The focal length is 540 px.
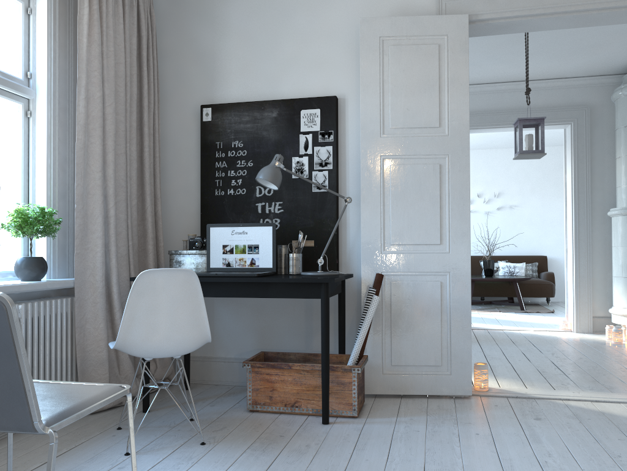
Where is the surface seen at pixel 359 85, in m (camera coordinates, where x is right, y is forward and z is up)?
(0.30, 3.54, 1.04)

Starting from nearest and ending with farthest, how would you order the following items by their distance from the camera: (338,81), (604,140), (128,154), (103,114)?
(103,114) < (128,154) < (338,81) < (604,140)

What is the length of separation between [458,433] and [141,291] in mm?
1669

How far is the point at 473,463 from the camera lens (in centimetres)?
229

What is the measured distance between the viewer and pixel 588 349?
4966 millimetres

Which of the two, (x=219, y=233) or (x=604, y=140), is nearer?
(x=219, y=233)

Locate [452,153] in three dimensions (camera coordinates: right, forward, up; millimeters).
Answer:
(852, 3322, 561)

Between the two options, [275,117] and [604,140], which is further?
[604,140]

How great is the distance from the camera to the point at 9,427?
138cm

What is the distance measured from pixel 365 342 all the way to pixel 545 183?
791 cm

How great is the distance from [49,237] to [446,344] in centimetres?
239

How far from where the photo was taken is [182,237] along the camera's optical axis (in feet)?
12.5

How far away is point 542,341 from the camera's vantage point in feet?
17.8

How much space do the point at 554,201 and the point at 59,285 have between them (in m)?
9.06

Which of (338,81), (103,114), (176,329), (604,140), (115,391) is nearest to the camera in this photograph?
(115,391)

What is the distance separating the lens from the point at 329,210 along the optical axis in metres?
3.52

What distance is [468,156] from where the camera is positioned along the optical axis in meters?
3.32

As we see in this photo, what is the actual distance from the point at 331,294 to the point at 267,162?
112 centimetres

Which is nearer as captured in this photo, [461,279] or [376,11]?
[461,279]

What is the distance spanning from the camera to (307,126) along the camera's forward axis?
3556mm

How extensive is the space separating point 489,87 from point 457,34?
3.12m

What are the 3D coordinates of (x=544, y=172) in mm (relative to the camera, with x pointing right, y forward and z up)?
(4188, 9862, 1332)

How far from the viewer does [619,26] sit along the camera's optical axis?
4.63m
